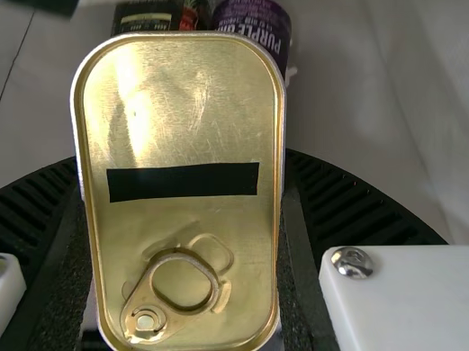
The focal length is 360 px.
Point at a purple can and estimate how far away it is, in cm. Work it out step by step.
Pixel: (257, 22)
Endpoints: (222, 1), (289, 48)
Size in the image = sqrt((289 - 222)^2 + (48 - 1)^2) = 82 px
Real size ≈ 5.4 cm
Distance = focal length * real size / size in the image = 360 * 5.4 / 82 = 23.7 cm
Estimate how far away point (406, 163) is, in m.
0.218
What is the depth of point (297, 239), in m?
0.078
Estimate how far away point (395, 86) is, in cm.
23.8
